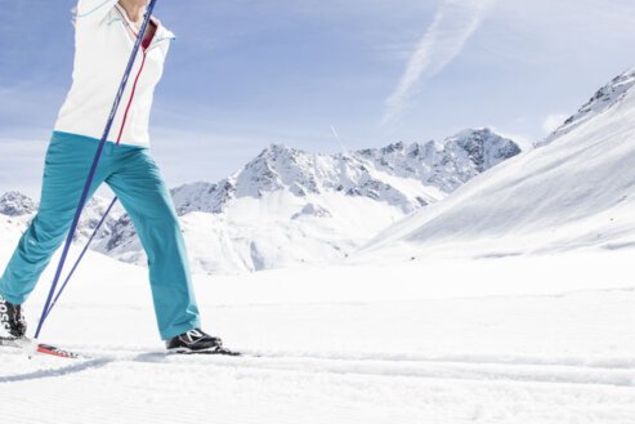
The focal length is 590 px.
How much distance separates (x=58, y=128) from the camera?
3.48 meters

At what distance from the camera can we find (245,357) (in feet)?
9.36

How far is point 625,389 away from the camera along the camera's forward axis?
180 centimetres

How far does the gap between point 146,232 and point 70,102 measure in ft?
2.82

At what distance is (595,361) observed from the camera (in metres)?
2.20

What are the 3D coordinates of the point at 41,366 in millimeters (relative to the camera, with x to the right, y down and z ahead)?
(-1392, 785, 2922)

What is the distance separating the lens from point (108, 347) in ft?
11.5

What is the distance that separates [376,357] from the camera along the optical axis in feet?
8.53

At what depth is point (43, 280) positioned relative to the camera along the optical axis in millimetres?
18112

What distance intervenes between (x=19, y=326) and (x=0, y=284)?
296 mm

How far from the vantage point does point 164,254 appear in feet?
11.2

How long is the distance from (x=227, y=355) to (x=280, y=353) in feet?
0.92

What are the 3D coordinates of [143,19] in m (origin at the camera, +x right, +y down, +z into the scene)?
(-0.98, -1.07, 3.46)

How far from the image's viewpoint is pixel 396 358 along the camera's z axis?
8.35ft

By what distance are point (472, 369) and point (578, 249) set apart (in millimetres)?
63998

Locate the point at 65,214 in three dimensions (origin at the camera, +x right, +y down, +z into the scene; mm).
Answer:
(-1477, 24, 3474)
